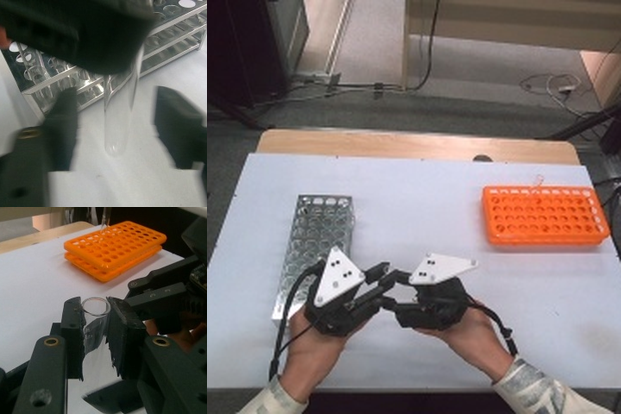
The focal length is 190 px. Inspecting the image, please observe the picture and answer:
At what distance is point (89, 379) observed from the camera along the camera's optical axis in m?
0.116

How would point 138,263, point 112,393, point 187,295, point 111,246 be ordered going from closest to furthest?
1. point 112,393
2. point 187,295
3. point 111,246
4. point 138,263

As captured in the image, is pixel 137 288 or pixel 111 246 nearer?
pixel 137 288

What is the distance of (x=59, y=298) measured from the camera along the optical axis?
32.9 centimetres

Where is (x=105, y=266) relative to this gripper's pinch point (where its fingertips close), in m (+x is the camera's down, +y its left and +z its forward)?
(-0.082, -0.010, 0.236)

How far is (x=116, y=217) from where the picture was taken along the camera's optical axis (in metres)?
1.328

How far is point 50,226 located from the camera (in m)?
1.716

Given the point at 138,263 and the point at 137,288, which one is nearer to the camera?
the point at 137,288

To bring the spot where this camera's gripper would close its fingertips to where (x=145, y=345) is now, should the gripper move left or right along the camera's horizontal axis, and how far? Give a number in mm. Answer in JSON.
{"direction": "right", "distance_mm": 24}

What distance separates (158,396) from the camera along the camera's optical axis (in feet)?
0.237

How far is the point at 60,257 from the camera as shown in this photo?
0.434 meters

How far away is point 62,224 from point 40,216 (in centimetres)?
40.7

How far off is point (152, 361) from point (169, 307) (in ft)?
0.271

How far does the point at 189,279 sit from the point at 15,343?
0.221m

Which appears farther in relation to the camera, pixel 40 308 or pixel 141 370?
pixel 40 308

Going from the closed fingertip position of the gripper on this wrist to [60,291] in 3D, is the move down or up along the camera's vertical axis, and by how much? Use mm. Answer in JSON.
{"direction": "up", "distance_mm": 37}

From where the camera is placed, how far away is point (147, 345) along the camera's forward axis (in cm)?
7.5

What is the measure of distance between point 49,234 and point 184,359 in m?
0.585

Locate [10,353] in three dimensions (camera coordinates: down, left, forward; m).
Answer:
(0.058, 0.124, 0.236)

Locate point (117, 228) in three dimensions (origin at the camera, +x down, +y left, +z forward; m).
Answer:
(-0.210, -0.035, 0.487)

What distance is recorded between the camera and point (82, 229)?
24.43 inches

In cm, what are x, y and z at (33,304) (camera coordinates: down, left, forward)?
(-1.0, 12.0, 30.7)

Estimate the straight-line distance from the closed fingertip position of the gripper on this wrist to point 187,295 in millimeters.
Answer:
70

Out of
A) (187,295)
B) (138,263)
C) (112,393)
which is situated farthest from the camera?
(138,263)

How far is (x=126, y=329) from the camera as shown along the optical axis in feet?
0.269

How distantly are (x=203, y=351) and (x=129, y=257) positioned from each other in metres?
0.313

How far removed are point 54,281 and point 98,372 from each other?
11.01 inches
